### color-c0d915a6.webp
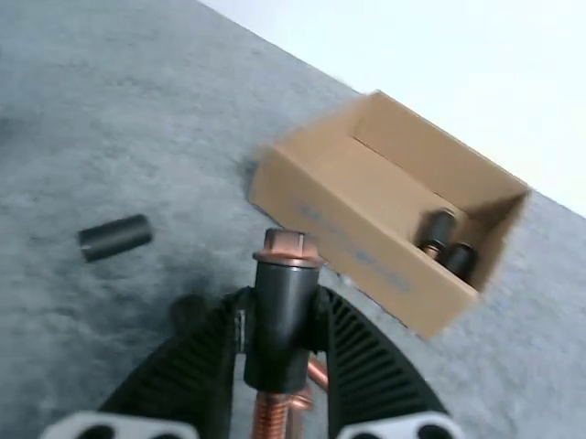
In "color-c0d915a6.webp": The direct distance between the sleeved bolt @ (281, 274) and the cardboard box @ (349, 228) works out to 0.13 m.
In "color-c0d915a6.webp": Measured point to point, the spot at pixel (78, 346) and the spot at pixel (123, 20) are 0.35 m apart.
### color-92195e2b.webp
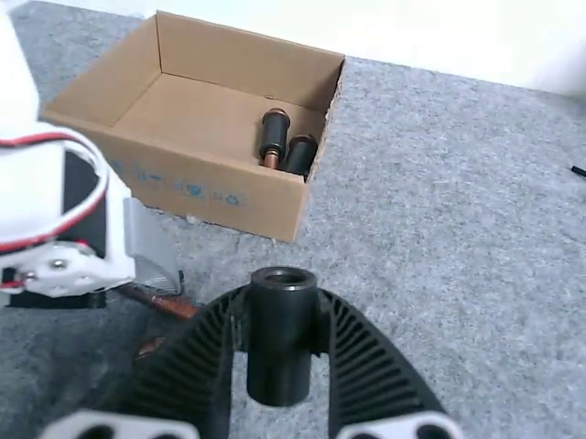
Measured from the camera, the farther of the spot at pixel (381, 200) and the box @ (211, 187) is the spot at pixel (381, 200).
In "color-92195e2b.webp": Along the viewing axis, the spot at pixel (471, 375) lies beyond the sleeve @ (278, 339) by 0.09 m.
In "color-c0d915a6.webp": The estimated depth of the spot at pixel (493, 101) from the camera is 0.40 m.
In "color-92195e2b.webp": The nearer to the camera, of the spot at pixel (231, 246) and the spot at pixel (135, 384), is the spot at pixel (135, 384).
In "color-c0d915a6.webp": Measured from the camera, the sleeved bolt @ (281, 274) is 0.12 m away.
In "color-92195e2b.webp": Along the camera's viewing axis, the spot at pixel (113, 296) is 0.21 m out.
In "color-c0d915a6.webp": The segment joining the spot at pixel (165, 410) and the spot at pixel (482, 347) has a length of 0.23 m.
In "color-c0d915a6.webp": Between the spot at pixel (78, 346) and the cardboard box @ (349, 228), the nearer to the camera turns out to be the spot at pixel (78, 346).
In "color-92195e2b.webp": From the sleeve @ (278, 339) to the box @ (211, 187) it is 0.13 m.
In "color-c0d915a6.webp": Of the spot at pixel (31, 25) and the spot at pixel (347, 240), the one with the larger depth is the spot at pixel (31, 25).
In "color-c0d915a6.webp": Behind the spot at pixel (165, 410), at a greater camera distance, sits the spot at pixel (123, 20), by 0.33 m.
